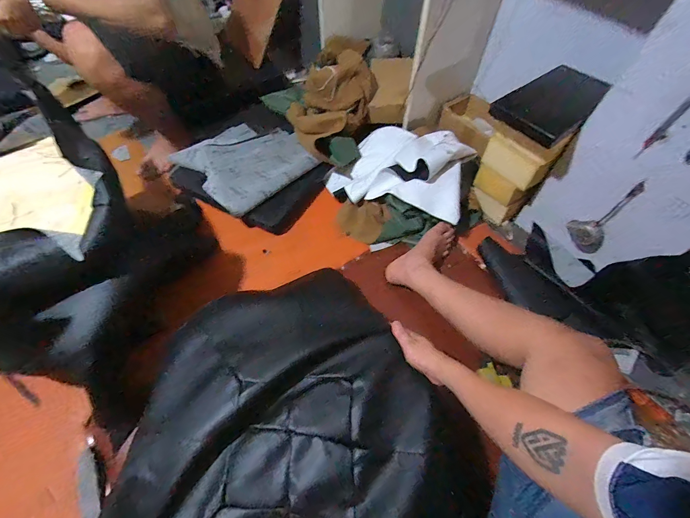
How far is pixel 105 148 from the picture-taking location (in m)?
1.135

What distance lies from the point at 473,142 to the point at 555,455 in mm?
926

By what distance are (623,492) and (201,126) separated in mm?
1328

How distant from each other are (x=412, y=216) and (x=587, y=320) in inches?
19.49

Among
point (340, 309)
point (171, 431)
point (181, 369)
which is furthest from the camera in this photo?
point (340, 309)

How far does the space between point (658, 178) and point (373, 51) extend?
3.339 ft

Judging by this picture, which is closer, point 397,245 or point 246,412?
point 246,412

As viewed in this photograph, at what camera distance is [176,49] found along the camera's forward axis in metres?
0.986

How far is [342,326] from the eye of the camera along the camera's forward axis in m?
0.622

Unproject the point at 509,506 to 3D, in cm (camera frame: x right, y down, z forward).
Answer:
(22.5, 33.9, 42.9)

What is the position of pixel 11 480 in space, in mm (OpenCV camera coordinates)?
(-653, 434, 614)

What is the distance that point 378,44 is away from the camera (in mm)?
1186

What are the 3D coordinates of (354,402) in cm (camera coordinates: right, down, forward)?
(1.6, 24.7, 53.8)

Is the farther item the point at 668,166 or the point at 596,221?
the point at 596,221

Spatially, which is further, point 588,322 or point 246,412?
point 588,322

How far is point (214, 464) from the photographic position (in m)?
0.483

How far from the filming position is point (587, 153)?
716mm

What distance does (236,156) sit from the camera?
3.235 feet

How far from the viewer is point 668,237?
2.253ft

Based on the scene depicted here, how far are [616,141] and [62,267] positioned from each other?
1.123m

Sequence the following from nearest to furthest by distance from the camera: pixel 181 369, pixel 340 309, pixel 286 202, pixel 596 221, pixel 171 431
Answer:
pixel 171 431 < pixel 181 369 < pixel 340 309 < pixel 596 221 < pixel 286 202

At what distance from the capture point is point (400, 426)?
518 mm

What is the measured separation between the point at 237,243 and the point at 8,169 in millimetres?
469
